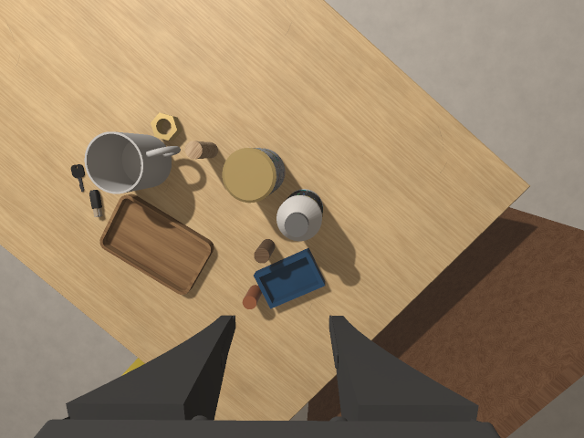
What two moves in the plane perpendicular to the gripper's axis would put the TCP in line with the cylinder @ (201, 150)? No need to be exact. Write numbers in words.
Left: thirteen centimetres; up: five centimetres
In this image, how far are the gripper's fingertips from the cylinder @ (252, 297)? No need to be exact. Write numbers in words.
Forty-three centimetres
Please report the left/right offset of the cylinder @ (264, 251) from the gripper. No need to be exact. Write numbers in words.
Left: four centimetres
